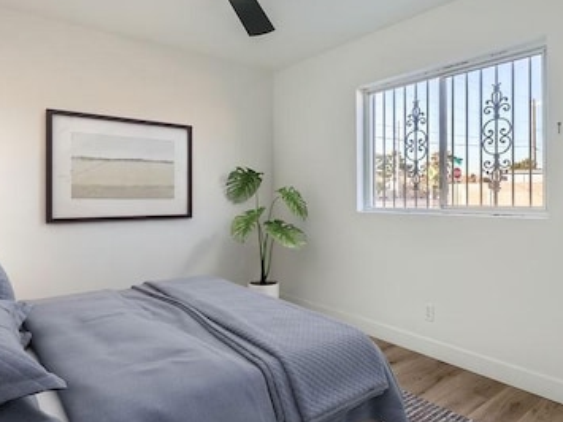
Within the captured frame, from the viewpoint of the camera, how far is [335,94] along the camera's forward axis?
11.9ft

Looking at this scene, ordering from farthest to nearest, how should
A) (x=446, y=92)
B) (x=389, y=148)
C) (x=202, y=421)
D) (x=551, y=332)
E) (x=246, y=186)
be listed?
(x=246, y=186)
(x=389, y=148)
(x=446, y=92)
(x=551, y=332)
(x=202, y=421)

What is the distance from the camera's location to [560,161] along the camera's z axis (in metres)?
2.13

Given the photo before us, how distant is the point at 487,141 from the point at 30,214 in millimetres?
3245

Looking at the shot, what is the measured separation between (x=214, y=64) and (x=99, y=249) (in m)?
1.93

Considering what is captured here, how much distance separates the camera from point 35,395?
4.47 feet

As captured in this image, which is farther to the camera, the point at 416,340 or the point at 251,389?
the point at 416,340

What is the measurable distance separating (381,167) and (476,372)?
1651mm

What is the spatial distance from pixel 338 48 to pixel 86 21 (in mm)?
1953

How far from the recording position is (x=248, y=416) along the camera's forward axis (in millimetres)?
1377

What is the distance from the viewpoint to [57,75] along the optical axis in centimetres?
335

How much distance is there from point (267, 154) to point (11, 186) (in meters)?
2.13

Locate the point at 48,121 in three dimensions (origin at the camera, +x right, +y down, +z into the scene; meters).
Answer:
(-1.68, -0.67, 3.34)

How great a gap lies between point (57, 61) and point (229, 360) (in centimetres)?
286

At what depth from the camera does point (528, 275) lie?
2294 millimetres

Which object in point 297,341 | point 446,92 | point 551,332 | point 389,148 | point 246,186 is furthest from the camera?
point 246,186

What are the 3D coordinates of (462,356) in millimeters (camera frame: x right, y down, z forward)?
(1196, 949, 2674)

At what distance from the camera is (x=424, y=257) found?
2.90 m

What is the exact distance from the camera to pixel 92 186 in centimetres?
352

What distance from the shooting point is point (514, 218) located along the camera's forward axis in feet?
7.71

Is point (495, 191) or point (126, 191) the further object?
point (126, 191)

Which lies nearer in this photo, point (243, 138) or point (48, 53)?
point (48, 53)

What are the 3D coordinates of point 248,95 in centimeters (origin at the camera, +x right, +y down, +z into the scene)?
(-31, -116, 425)
